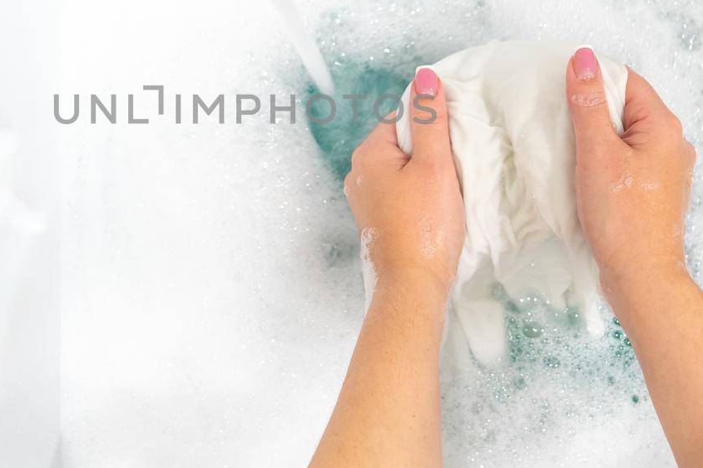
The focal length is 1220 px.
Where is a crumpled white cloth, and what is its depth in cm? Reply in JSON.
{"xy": [515, 187], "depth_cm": 71.8}
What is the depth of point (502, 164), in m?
0.719
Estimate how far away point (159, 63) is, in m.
0.811
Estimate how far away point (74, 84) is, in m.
0.802
